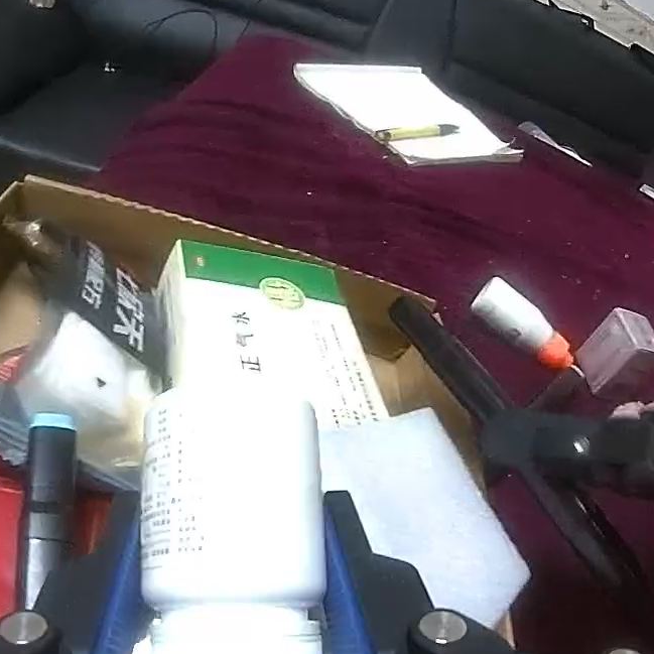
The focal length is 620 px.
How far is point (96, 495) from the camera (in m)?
0.17
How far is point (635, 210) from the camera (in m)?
0.60
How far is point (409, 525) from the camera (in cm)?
15.8
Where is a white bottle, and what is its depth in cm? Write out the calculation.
Pixel: (232, 511)
Edges: (142, 552), (323, 547)
Apparent size = sqrt((323 - 142)**2 + (552 - 547)**2) = 181 px
Actual size ~ 3.1 cm
Depth = focal length * actual size / apparent size = 620 * 3.1 / 181 = 10.6 cm
